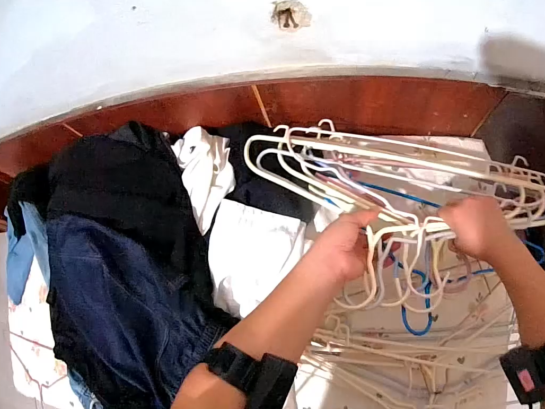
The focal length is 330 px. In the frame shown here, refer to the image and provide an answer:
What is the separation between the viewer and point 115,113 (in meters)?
0.574

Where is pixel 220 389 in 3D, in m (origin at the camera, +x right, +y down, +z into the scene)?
(-0.056, 0.171, 0.271)

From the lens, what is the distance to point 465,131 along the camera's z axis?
1.784ft

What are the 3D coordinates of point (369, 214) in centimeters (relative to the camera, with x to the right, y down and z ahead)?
(12.6, 1.3, 41.1)

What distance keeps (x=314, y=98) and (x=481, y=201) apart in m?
0.298

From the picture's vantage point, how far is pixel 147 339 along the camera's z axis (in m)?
0.449

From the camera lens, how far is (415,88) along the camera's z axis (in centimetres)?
44.6

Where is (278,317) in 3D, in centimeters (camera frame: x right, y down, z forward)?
(0.4, 11.6, 32.5)

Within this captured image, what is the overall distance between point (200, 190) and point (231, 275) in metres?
0.165

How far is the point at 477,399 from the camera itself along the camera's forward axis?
41.2 centimetres

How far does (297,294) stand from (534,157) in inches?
49.07

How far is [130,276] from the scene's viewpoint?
48.5 centimetres

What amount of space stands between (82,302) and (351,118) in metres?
0.577

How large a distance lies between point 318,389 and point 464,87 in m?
0.544

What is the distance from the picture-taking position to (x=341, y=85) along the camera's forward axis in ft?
1.517

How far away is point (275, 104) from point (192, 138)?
0.165 metres

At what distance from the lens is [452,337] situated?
0.445 m

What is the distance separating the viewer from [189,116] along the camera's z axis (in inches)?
22.46
